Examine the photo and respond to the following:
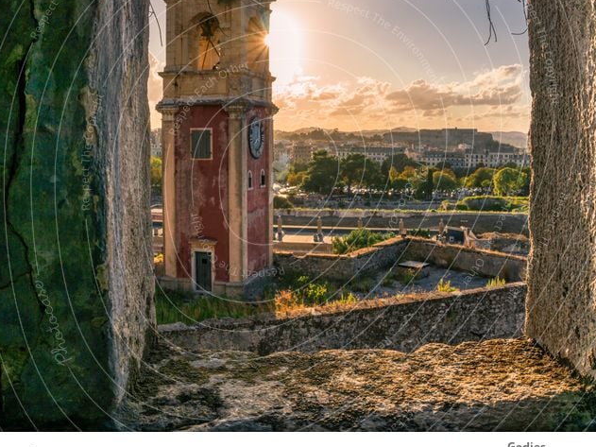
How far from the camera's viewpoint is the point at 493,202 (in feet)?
126

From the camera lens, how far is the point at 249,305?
48.8 ft

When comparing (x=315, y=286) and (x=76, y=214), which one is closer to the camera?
(x=76, y=214)

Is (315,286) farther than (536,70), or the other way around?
(315,286)

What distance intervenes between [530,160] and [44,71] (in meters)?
1.88

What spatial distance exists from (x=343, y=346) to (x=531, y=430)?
6.53 metres

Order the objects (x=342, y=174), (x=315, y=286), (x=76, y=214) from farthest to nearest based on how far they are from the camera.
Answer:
(x=342, y=174), (x=315, y=286), (x=76, y=214)

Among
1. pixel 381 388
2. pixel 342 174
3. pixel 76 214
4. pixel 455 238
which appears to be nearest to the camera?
pixel 76 214

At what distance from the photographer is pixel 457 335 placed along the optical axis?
1045cm

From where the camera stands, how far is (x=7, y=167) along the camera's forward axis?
1867mm

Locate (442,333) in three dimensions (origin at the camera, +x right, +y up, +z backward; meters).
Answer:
(2.24, -1.70, -9.87)

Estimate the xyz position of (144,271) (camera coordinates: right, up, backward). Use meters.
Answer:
(-0.59, -0.18, -2.37)

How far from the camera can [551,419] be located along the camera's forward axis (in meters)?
2.11

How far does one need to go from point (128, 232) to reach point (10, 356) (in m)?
0.54

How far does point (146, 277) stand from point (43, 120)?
31.1 inches

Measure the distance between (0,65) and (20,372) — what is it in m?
0.95

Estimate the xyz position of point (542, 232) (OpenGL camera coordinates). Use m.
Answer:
(0.97, -0.03, -2.52)

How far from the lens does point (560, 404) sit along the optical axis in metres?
2.12

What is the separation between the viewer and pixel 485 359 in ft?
8.04

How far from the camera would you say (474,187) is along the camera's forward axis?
1776 inches

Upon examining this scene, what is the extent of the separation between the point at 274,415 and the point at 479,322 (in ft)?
28.6

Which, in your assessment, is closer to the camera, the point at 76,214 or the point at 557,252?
the point at 76,214

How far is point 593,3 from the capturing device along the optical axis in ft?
6.81
